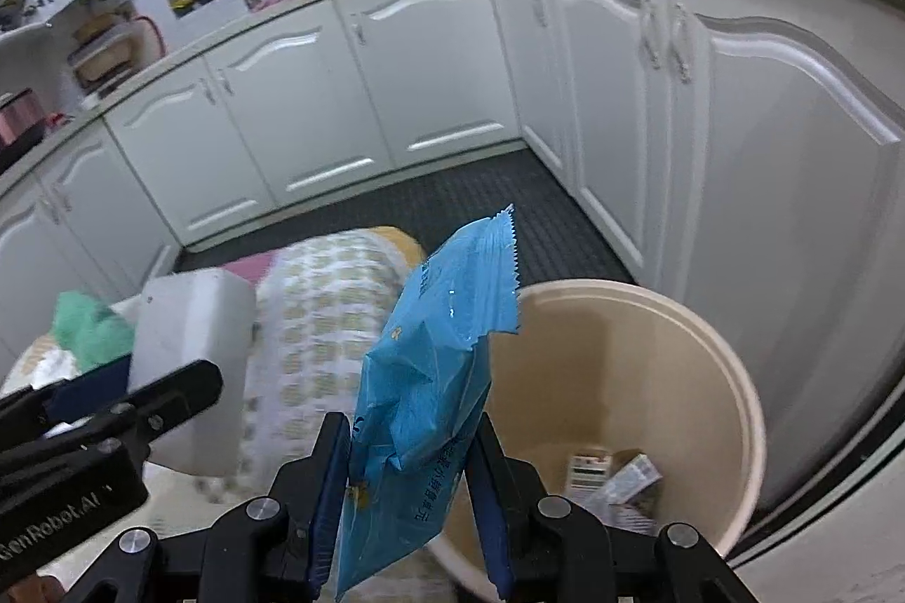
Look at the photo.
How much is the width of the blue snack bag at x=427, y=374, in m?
Best guess: 0.031 m.

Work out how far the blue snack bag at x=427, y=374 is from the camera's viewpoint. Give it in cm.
9.1 cm.

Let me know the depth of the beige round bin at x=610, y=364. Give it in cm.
Looks like 37.2 cm.

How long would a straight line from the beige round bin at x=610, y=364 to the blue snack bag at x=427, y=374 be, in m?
It's about 0.343 m.

